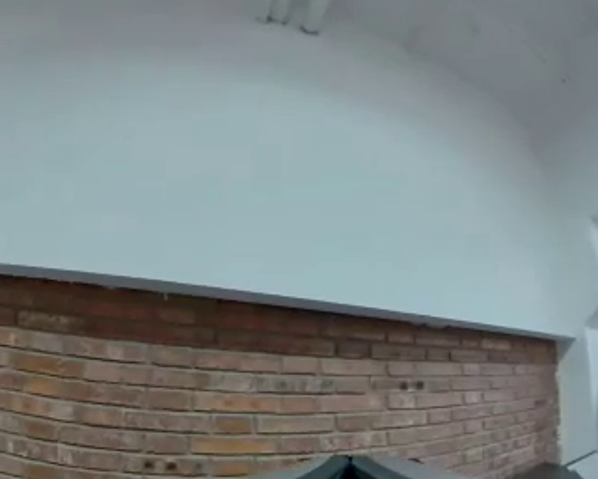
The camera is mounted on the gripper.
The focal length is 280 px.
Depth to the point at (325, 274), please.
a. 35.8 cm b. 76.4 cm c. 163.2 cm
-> b
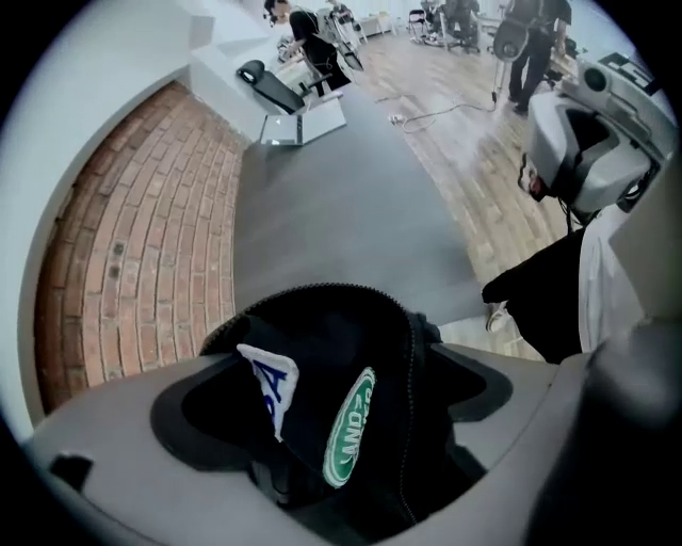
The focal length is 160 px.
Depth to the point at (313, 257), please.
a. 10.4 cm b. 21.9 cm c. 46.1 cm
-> c
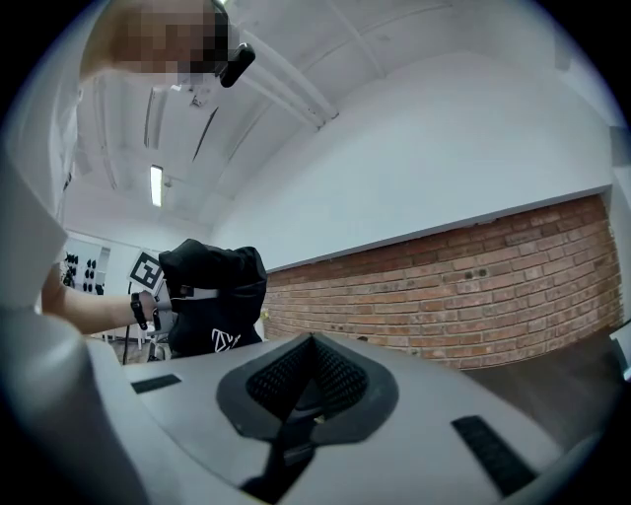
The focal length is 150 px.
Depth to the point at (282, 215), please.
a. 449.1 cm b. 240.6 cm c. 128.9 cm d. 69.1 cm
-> c
